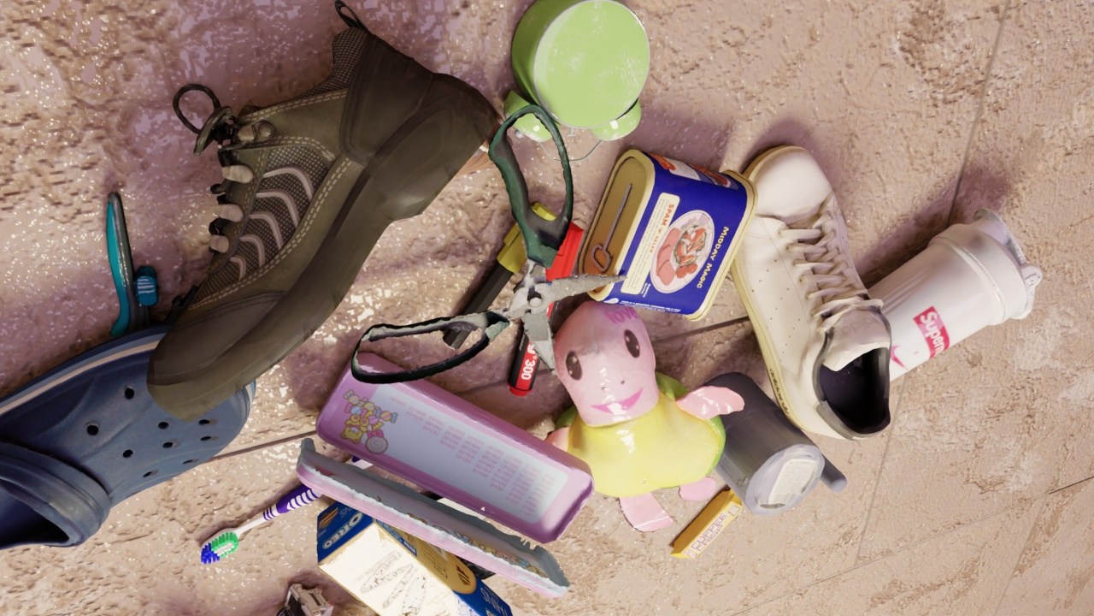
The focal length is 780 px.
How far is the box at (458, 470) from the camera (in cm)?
55.9
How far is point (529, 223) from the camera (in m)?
0.509
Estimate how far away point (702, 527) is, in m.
0.800
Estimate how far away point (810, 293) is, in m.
0.555
